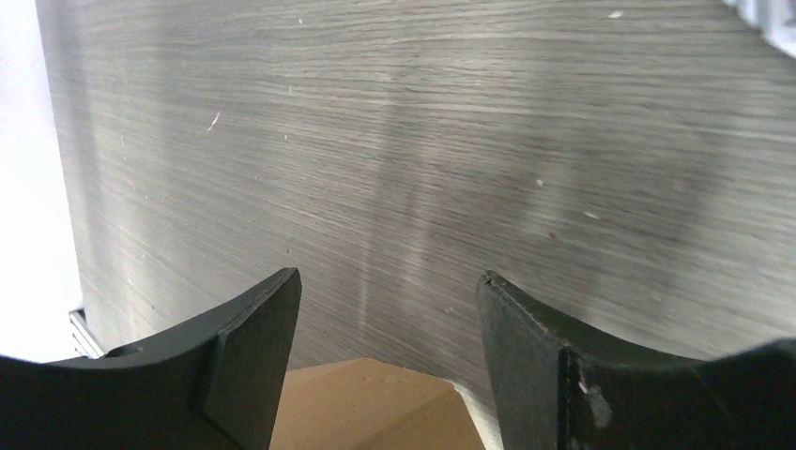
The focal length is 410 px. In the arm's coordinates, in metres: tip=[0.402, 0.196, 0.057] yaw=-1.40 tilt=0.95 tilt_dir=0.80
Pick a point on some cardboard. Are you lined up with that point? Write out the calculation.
Cardboard: at (382, 400)
Spot straight below the gripper: (447, 258)
Gap right in the picture: about -0.015 m
Gap up in the picture: about -0.062 m
Picture right, in the arm's axes = (cos(yaw), sin(yaw)) = (cos(-1.40), sin(-1.40)) = (0.170, -0.985)
Picture up, in the arm's axes = (-sin(yaw), cos(yaw)) = (0.985, 0.170)
Move = gap right * picture right + gap up * picture up = -0.015 * (0.170, -0.985) + (-0.062) * (0.985, 0.170) = (-0.064, 0.004) m
Target = tip + move = (0.402, 0.196) + (-0.064, 0.004) = (0.338, 0.200) m
Length of the move = sqrt((-0.064)^2 + 0.004^2) = 0.064 m
Lined up (within 0.02 m)? 0.064 >= 0.02, so no
